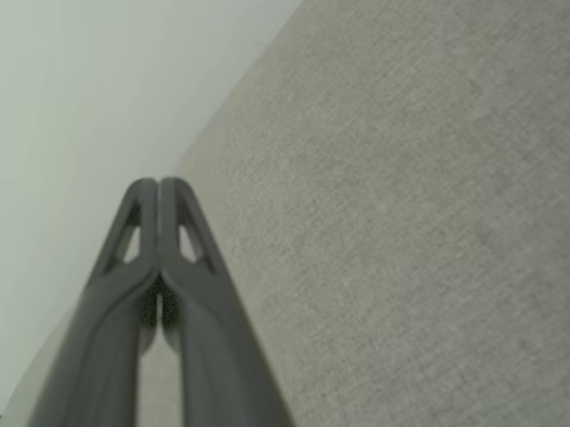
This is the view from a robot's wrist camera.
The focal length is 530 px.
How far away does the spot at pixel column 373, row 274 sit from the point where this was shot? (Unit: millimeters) 231
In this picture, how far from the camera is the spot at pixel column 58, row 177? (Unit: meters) 0.677
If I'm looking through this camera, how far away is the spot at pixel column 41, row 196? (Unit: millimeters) 694
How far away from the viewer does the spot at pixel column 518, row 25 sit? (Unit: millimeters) 223
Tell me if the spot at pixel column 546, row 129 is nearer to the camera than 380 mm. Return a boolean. true
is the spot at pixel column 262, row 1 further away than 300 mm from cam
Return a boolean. true
